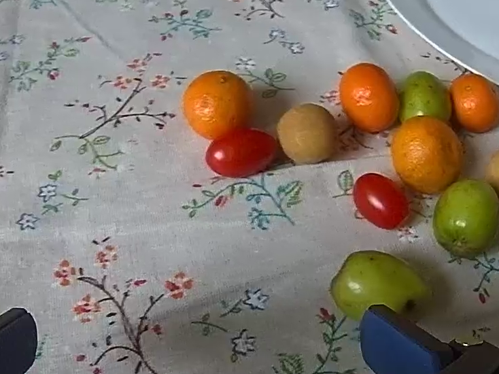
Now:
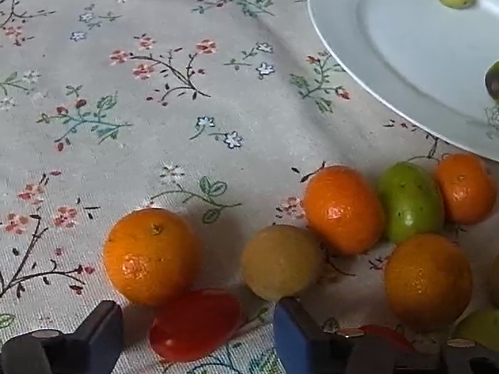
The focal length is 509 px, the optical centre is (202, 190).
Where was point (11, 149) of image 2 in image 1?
[126, 36]
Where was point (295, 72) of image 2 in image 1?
[355, 9]
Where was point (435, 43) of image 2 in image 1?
[481, 5]
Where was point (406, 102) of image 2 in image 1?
[444, 41]
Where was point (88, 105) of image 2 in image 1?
[189, 13]
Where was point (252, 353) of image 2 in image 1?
[281, 181]
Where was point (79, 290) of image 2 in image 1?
[161, 126]
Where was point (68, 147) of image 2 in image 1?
[169, 39]
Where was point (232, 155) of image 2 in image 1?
[294, 57]
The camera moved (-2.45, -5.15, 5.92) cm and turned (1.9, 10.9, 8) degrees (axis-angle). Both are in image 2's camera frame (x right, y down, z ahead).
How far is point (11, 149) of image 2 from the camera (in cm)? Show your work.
In image 1: (126, 36)
Lens distortion: too large to triangulate
Depth by eye ≈ 21.3 cm
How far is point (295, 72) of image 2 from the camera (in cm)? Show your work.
In image 1: (355, 9)
Lens distortion: too large to triangulate
Depth by eye ≈ 24.8 cm
